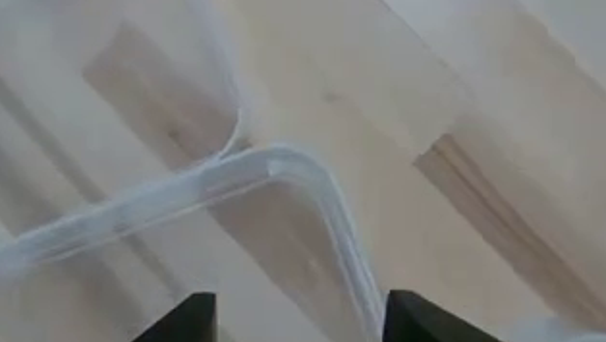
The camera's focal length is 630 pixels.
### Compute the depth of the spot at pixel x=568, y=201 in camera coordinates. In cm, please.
About 31.3cm.

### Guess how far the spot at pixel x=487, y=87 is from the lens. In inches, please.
Roughly 12.4in from the viewpoint.

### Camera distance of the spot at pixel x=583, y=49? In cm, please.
31.4cm from the camera.

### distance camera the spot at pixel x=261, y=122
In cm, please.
Roughly 32.1cm.

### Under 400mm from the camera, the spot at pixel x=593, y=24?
yes

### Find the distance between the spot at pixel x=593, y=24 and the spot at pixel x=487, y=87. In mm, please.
Close to 56mm.

